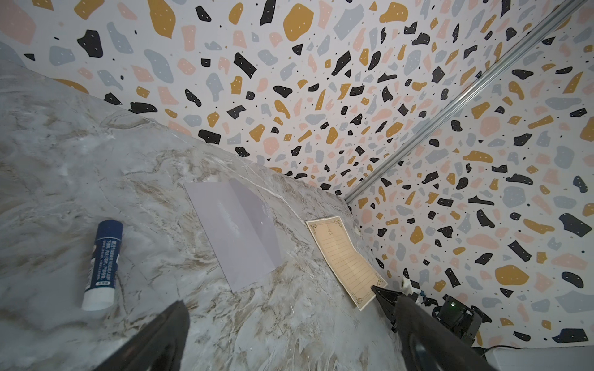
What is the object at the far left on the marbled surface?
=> a blue-and-white glue stick
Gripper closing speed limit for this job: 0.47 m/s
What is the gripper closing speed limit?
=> 0.47 m/s
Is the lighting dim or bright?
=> Dim
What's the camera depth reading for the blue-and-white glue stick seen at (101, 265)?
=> 23.5 cm
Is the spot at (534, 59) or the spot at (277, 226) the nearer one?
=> the spot at (277, 226)
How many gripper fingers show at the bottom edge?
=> Two gripper fingers are visible.
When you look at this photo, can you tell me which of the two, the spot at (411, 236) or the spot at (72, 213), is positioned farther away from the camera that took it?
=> the spot at (411, 236)
